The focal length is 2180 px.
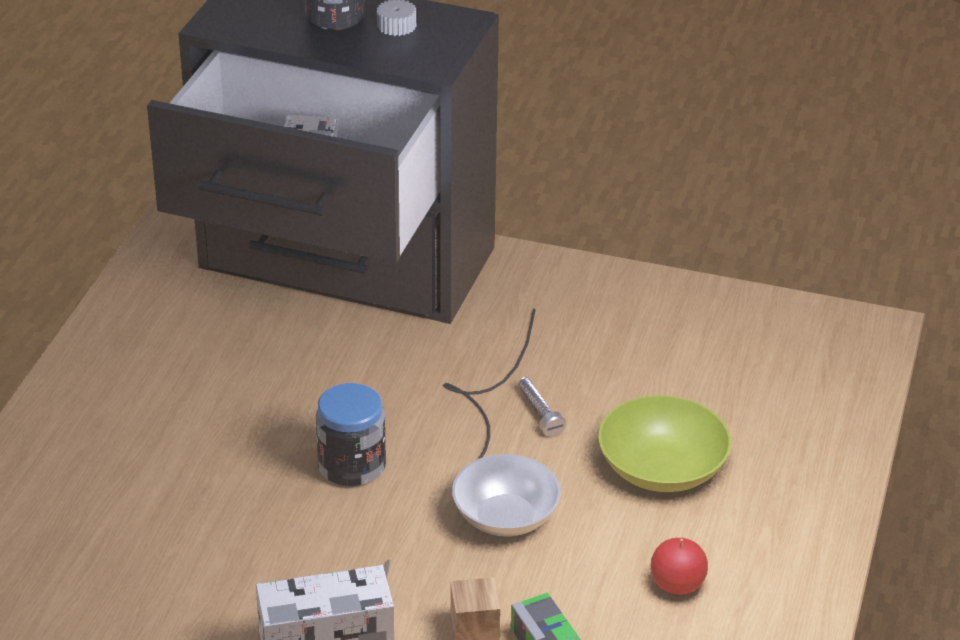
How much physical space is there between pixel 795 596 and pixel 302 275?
30.31 inches

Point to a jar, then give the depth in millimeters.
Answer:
(350, 434), 2443 millimeters

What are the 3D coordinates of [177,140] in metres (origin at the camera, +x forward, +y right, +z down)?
(2.523, -0.350, -0.208)

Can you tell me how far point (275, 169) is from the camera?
2.500 metres

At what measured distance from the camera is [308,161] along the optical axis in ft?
8.126

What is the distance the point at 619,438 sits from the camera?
8.329 feet

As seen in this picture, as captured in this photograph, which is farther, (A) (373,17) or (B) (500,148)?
(B) (500,148)

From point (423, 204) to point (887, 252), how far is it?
1.629 metres

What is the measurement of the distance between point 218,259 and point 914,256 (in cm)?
165.3

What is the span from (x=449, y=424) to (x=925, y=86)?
2.171 m

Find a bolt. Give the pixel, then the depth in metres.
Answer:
(548, 417), 2.549 metres

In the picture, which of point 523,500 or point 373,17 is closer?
point 523,500

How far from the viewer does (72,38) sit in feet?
14.940

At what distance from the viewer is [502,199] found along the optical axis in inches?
162.01

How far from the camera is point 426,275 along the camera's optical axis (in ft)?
8.794

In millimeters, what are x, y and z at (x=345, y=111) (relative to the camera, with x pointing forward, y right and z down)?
(2641, -163, -252)

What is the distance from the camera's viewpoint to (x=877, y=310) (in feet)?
9.061

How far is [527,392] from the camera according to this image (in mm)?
2598

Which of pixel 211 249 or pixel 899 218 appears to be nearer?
pixel 211 249
